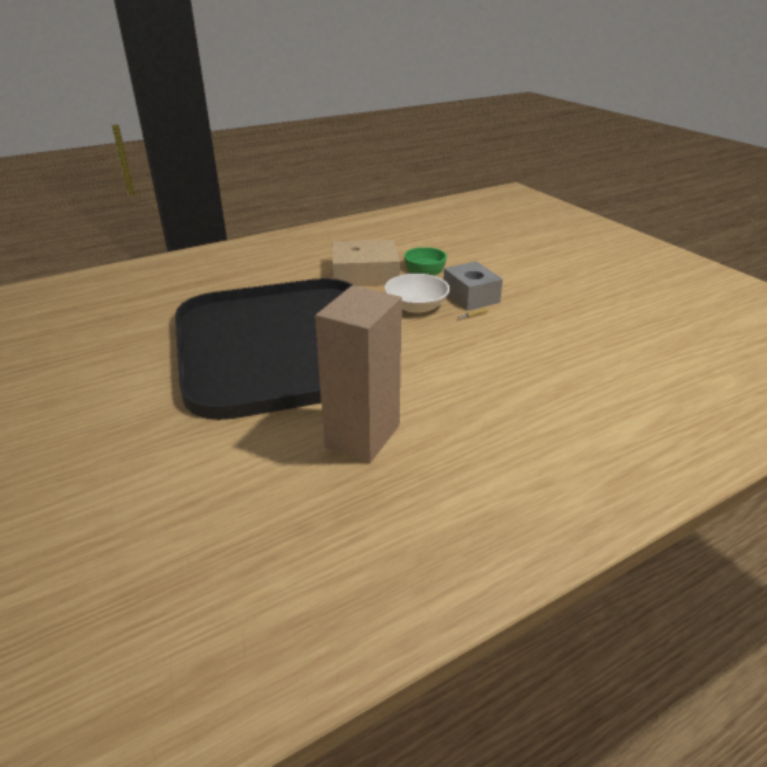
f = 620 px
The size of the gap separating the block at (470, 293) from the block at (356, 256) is 0.075 m.
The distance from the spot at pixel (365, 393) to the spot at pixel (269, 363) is 0.257 m.
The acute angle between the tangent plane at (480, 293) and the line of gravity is 0°.
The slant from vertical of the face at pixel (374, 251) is 90°.
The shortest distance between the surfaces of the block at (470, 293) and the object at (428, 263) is 0.054 m.
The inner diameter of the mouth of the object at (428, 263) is 0.069 m.
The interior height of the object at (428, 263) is 0.019 m.
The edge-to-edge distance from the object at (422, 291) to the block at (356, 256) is 0.029 m.
